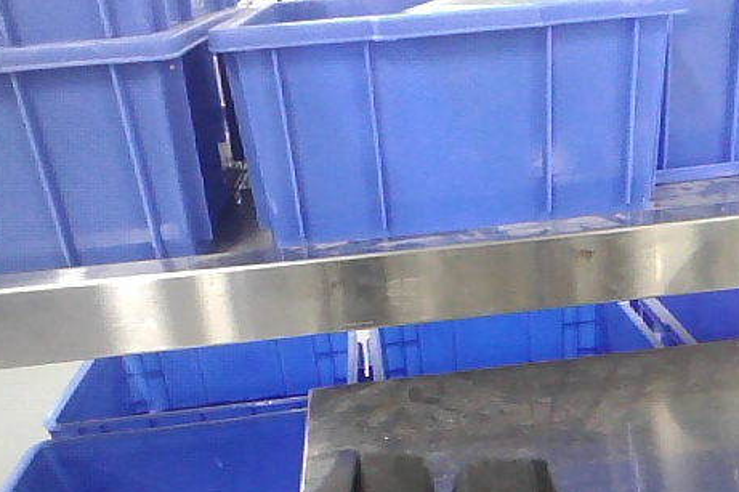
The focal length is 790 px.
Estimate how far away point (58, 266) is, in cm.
60.6
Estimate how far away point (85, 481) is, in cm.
112.7
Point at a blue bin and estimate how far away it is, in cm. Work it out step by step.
Position in the image: (391, 122)
Edge pixels: (241, 131), (660, 96)
Size in the image = √((660 − 241)² + (131 − 96)²) = 420 px
True size ≈ 32.5 cm
Distance from the camera = focal length × true size ÷ size in the image = 790 × 32.5 ÷ 420 = 61.1 cm
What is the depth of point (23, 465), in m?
1.043
